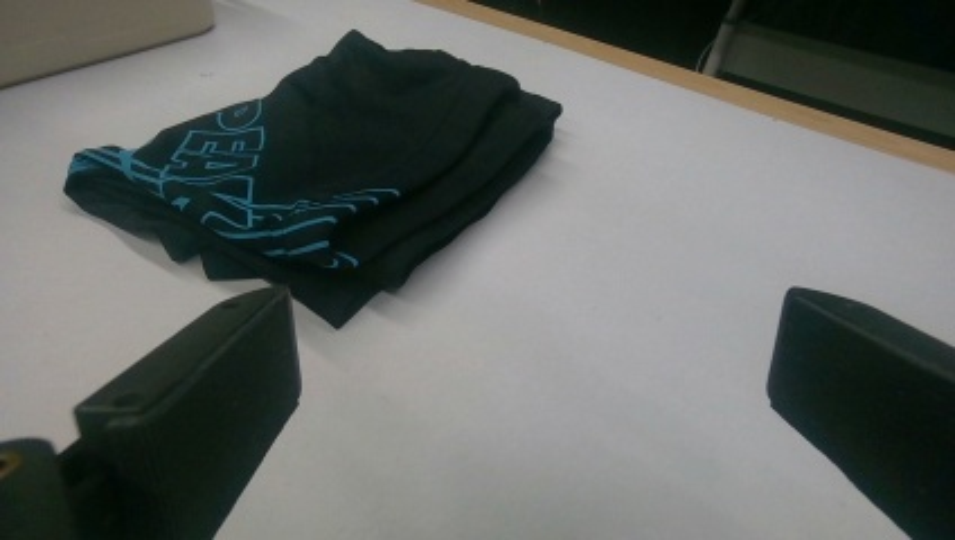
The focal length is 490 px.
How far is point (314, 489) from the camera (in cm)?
15.1
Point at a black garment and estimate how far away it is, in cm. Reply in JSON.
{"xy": [316, 185], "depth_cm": 24.0}
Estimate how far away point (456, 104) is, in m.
0.285
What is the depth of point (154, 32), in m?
0.357
